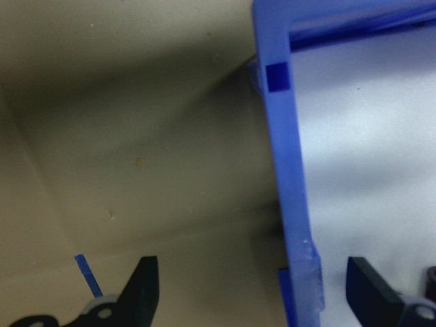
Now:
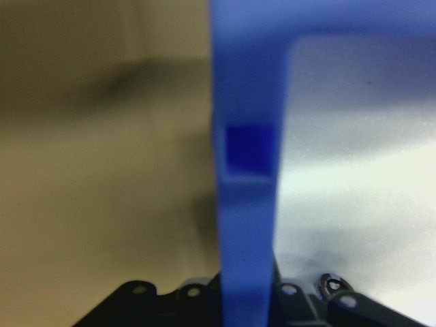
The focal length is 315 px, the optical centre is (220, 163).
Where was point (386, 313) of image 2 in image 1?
on the gripper
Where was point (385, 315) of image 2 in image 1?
on the gripper
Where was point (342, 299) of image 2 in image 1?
on the gripper
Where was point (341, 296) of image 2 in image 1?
on the gripper
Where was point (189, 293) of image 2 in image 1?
on the gripper
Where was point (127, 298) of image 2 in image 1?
on the gripper
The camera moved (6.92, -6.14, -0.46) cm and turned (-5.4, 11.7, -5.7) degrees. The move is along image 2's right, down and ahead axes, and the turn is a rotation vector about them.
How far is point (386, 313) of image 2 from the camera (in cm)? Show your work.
Match in image 1: it moves with the camera, so can't triangulate
Estimated depth ≈ 9.9 cm
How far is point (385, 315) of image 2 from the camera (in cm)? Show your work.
Match in image 1: it moves with the camera, so can't triangulate
Estimated depth ≈ 9.8 cm
